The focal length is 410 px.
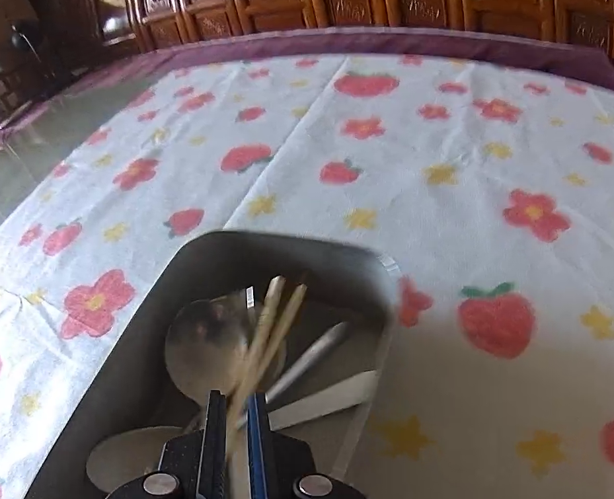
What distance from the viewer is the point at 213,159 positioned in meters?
0.40

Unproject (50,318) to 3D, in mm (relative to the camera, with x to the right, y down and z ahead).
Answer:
(-204, 51, 276)

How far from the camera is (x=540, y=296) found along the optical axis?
22.3 centimetres

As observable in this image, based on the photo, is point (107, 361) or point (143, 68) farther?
point (143, 68)

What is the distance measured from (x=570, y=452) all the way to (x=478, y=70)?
1.534 ft

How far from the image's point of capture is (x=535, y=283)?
23.0 centimetres

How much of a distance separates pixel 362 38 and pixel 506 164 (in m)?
0.81

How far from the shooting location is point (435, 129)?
37.3 cm

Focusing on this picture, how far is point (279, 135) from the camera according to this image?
1.331ft

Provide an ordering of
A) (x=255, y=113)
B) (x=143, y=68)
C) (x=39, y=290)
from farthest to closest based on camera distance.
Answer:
(x=143, y=68) > (x=255, y=113) > (x=39, y=290)

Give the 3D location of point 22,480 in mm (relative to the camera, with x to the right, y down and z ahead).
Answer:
(-173, 141, 176)

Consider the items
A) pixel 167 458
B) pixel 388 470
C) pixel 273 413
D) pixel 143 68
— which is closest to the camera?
pixel 167 458

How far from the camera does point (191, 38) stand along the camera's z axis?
1301 millimetres

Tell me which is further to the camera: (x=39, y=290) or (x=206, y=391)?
(x=39, y=290)

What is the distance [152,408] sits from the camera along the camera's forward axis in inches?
7.85

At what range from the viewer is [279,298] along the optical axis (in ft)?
0.68

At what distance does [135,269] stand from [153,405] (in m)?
0.13

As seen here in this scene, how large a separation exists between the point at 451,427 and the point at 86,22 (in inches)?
76.00

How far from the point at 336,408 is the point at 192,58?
120.1 cm

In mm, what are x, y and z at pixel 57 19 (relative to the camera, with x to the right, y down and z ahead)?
(-1087, -1148, 1434)

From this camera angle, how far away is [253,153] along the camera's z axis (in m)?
0.39

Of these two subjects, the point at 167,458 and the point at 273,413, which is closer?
the point at 167,458

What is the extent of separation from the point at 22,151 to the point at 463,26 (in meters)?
1.12
